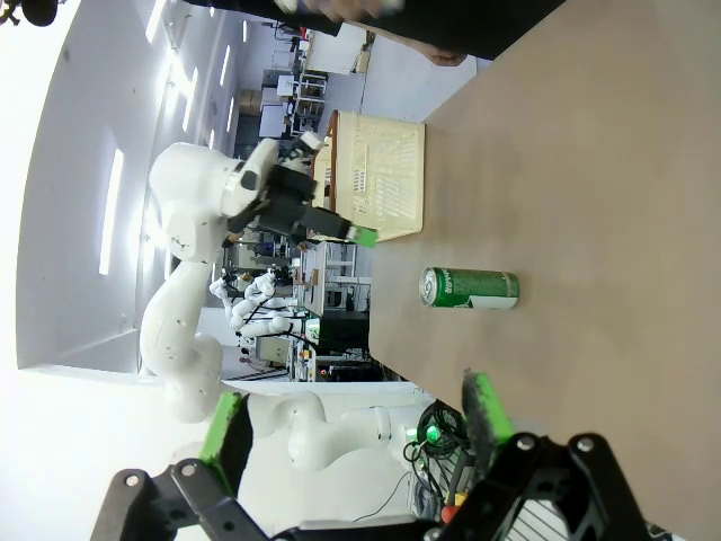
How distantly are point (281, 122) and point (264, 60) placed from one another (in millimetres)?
979

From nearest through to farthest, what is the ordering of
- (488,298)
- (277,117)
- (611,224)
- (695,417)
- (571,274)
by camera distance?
(695,417) → (611,224) → (571,274) → (488,298) → (277,117)

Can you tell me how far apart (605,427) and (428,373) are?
0.461 metres

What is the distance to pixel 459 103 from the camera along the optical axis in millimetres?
720

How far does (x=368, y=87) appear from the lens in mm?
4438

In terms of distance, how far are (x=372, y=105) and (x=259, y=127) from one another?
160.3 centimetres

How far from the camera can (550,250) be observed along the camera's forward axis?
1.554ft

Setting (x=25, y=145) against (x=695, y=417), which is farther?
(x=25, y=145)

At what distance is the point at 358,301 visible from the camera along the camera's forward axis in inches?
149.17

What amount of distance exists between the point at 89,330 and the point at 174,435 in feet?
6.539

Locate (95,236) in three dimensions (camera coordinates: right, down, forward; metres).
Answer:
(-2.022, -0.322, 2.632)

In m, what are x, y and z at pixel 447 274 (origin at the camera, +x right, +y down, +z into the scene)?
(0.110, -0.005, 0.511)

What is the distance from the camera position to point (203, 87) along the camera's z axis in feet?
14.464

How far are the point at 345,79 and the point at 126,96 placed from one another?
2.908 metres

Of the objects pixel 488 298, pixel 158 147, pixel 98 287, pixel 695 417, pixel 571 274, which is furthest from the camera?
pixel 158 147

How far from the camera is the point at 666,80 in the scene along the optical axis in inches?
11.12

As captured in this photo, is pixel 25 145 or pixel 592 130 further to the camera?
pixel 25 145

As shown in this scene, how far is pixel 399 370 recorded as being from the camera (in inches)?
37.58

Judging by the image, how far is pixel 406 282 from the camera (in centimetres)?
95.7

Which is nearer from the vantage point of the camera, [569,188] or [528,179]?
[569,188]

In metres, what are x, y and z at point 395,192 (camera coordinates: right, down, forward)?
(0.074, -0.183, 0.851)

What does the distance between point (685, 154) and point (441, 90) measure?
2.609 metres

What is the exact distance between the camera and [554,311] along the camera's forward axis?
0.460m
